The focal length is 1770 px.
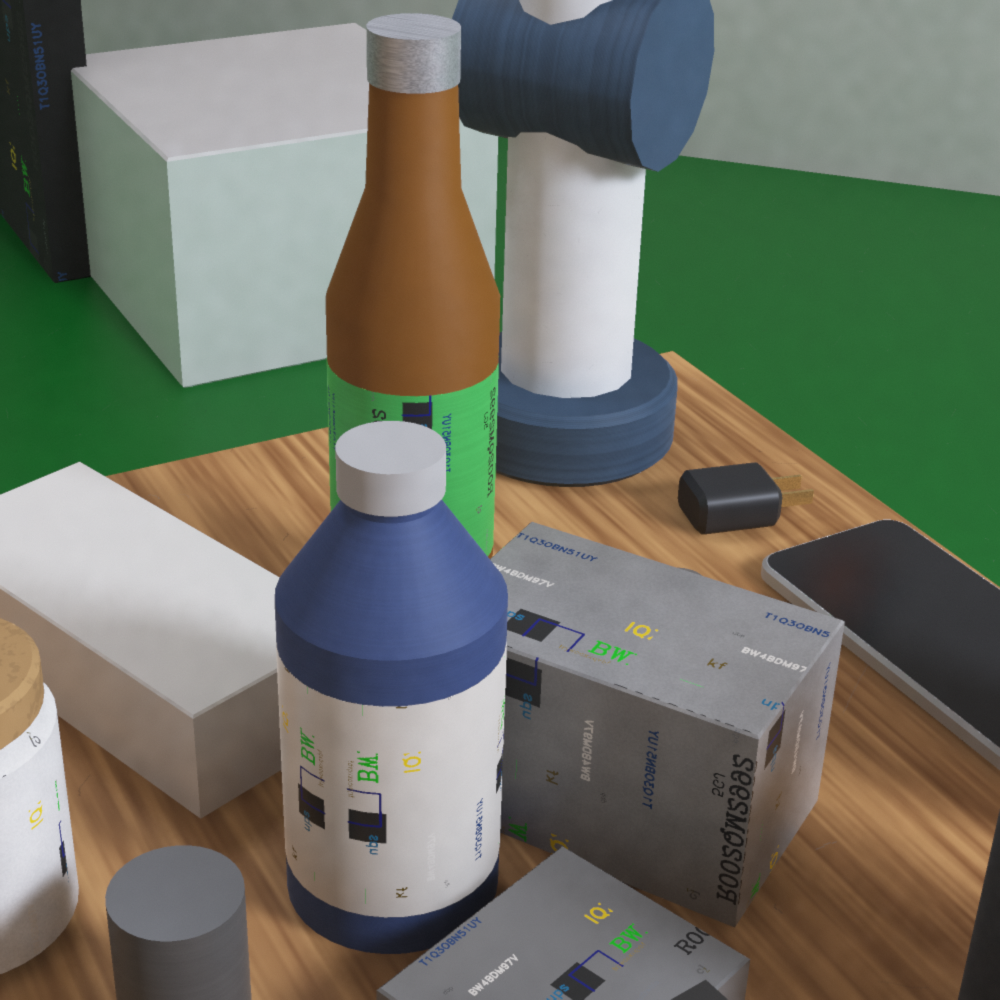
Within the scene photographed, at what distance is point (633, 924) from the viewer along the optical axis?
0.506 meters

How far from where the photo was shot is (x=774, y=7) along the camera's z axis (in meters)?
3.238

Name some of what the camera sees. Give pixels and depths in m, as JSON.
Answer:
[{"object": "bottle", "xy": [391, 703], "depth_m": 0.483}]

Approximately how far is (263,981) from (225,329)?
2051 mm

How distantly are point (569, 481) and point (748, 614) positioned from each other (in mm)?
218

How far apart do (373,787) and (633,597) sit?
11.5 centimetres

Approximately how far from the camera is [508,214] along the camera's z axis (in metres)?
0.751

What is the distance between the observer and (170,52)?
9.048ft

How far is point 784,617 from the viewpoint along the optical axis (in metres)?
0.559

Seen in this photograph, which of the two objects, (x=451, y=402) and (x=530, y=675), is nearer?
(x=530, y=675)

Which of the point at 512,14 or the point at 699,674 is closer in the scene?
the point at 699,674

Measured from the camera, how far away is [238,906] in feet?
1.560

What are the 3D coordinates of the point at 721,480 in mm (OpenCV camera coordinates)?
(93, -8, 742)

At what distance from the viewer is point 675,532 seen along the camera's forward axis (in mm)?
744

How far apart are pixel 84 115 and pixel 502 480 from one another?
6.783 ft

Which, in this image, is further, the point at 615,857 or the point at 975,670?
the point at 975,670

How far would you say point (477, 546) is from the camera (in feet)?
1.648

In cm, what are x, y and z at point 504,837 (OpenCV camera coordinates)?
(0.1, 11.0, 57.7)
